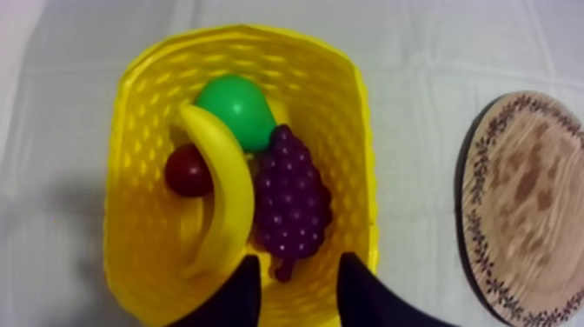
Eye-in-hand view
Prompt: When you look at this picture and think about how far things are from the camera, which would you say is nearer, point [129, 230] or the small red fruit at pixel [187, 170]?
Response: point [129, 230]

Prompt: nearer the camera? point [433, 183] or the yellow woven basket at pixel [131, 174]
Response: the yellow woven basket at pixel [131, 174]

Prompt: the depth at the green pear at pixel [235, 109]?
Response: 26.7 cm

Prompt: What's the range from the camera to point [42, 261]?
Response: 29.2 cm

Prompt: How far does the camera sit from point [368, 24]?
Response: 35.4 cm

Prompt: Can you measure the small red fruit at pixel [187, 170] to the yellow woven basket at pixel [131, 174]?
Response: 5.0 cm

